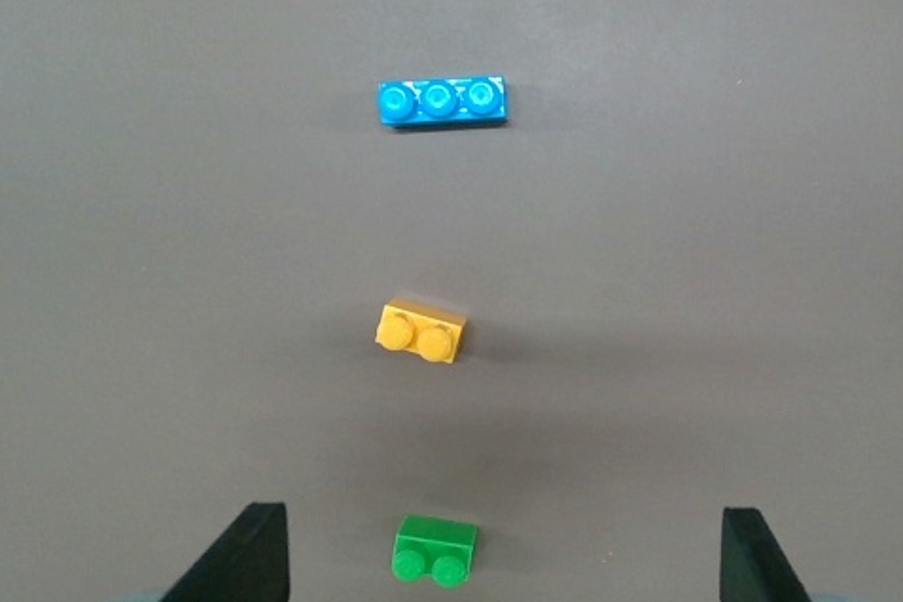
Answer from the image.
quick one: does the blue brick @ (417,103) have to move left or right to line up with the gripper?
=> right
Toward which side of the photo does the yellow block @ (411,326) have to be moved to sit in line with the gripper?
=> right
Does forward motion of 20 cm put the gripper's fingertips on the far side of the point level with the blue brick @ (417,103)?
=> no
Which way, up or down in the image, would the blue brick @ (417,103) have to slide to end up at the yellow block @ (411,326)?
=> down
